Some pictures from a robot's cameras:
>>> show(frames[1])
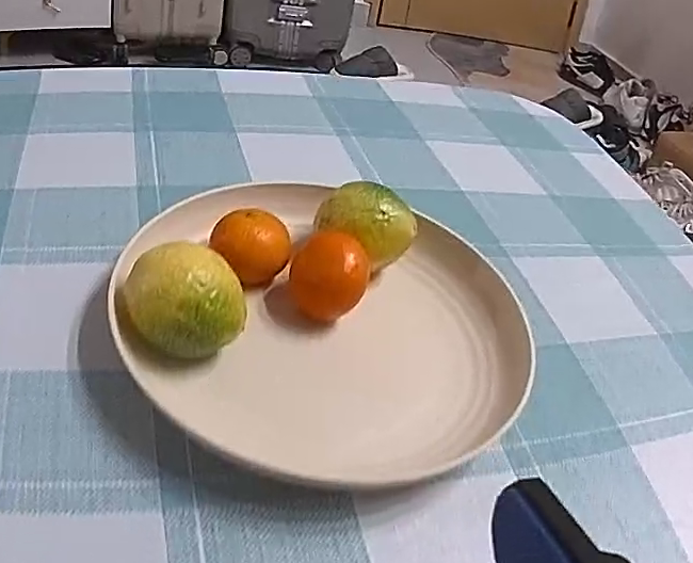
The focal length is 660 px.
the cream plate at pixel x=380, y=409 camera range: 13.8 inches
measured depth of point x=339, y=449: 12.8 inches
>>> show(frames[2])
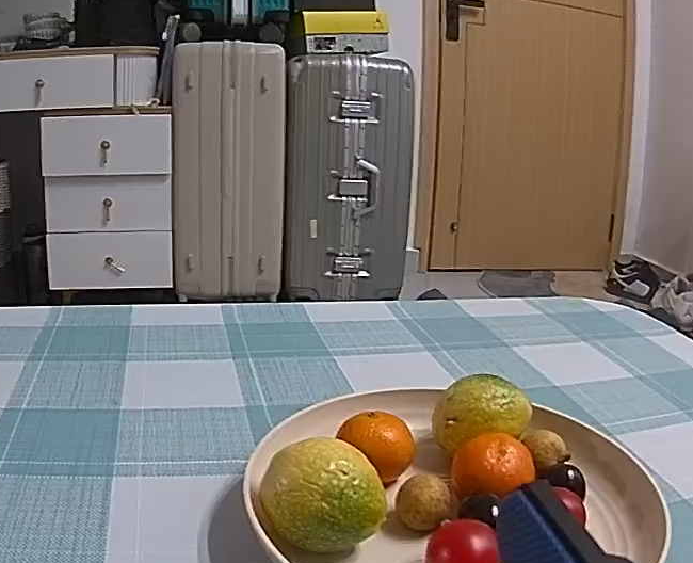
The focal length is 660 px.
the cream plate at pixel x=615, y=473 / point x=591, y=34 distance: 133.3 inches
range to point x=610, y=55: 128.4 inches
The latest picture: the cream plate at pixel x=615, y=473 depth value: 15.0 inches
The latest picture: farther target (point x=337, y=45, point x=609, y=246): Point x=609, y=246
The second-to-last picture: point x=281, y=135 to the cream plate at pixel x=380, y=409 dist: 12.3 inches
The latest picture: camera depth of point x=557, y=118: 129.6 inches
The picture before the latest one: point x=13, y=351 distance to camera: 12.9 inches
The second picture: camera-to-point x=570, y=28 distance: 125.0 inches
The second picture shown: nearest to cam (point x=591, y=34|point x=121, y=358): Point x=121, y=358
